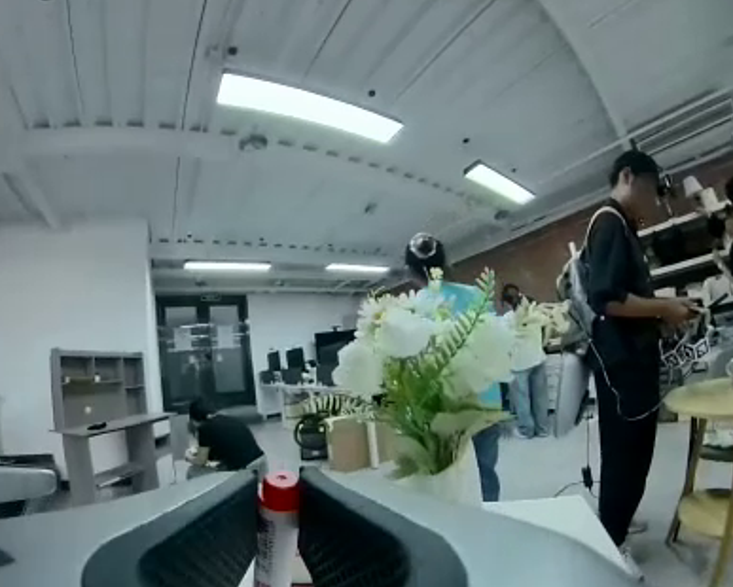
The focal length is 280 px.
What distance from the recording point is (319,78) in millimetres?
1794

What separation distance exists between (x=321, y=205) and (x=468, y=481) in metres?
3.50

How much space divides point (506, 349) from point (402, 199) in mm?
3699

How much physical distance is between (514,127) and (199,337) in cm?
473.6

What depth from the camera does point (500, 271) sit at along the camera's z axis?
4.47m

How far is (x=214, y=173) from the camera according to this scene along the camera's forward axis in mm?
2365

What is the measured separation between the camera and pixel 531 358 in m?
2.71

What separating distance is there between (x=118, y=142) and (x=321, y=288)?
3.88 m

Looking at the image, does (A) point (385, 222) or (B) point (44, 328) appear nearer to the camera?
(B) point (44, 328)

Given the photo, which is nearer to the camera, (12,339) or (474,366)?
(474,366)

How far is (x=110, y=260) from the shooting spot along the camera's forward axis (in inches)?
86.24

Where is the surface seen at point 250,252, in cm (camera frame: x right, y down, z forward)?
(-164.8, -63.0, 395.2)

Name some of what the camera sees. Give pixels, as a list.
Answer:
- pen (269, 576)

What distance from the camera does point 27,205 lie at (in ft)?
5.03

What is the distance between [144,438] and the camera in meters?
1.68

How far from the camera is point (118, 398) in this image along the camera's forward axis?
5.580 ft

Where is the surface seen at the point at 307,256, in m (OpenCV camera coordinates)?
(-0.903, -0.596, 4.489)

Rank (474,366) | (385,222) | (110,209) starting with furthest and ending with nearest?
(385,222)
(110,209)
(474,366)
